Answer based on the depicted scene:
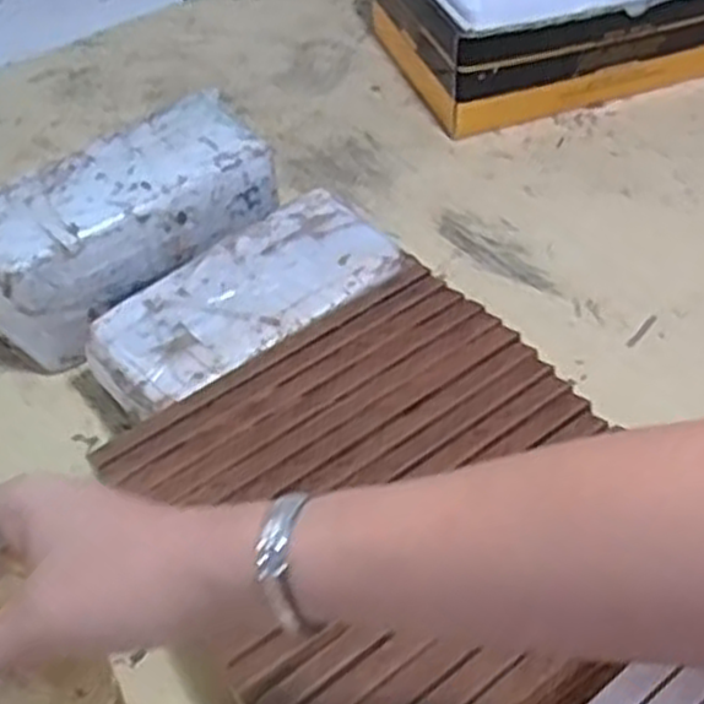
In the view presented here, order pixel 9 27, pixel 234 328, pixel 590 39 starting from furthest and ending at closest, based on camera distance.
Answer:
pixel 9 27
pixel 590 39
pixel 234 328

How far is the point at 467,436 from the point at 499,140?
38.5 centimetres

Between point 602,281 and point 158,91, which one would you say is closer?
point 602,281

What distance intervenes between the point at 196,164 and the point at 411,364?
8.66 inches

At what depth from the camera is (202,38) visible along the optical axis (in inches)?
39.94

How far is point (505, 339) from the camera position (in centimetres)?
57.7

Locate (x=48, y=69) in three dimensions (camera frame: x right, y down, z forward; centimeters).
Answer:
(-30.6, -28.5, 96.2)

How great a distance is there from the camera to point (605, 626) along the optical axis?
0.873ft

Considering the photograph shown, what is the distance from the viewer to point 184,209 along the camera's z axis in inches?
25.76

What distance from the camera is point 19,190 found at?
656 millimetres

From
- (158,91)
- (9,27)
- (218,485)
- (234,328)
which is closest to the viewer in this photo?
(218,485)

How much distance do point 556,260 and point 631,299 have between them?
0.066 metres

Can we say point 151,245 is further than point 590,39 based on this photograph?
No

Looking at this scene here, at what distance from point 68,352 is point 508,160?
40.6 centimetres

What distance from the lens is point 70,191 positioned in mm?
644

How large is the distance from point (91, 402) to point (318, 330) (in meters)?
0.171

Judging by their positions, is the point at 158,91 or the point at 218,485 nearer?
the point at 218,485

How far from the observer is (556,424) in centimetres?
53.6

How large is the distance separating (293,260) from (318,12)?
485 mm

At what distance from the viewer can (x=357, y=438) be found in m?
0.538

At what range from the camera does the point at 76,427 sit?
24.82 inches

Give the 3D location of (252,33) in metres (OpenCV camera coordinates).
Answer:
(-0.106, -0.336, 1.012)

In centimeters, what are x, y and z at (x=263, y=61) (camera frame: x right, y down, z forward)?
(-8.9, -28.9, 95.7)
